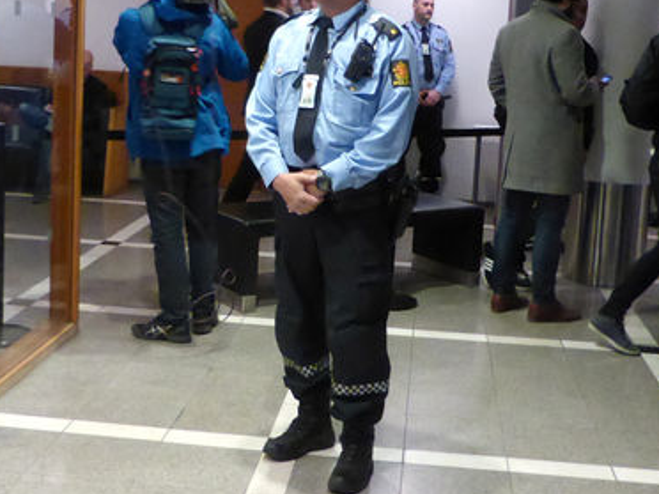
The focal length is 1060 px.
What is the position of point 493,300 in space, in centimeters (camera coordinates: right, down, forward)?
(79, 25, 513)

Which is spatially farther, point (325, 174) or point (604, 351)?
point (604, 351)

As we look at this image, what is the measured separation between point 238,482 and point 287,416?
22.0 inches

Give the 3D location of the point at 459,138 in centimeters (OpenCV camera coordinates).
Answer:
(108, -90, 875)

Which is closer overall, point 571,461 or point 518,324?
point 571,461

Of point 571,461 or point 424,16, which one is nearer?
point 571,461

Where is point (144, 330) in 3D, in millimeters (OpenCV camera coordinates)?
(-776, 346, 4488)

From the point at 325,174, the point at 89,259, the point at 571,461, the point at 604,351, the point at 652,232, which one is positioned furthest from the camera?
the point at 652,232

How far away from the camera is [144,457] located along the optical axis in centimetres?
326

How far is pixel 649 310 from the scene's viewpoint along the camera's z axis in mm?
5300

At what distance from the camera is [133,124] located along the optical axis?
14.1 ft

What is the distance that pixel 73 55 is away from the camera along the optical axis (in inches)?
167

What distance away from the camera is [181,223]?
14.2 ft

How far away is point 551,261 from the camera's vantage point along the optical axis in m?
4.93

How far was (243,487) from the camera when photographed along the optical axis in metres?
3.08

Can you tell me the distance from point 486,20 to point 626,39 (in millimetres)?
3072

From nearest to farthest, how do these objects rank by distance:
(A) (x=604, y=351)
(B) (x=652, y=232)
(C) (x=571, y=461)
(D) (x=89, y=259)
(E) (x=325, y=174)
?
(E) (x=325, y=174) < (C) (x=571, y=461) < (A) (x=604, y=351) < (D) (x=89, y=259) < (B) (x=652, y=232)

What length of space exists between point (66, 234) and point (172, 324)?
57cm

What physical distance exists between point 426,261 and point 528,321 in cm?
105

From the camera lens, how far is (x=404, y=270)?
5.95 meters

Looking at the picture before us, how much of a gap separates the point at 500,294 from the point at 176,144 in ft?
5.87

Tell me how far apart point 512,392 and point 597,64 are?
2292 mm

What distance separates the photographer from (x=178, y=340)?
4436 mm
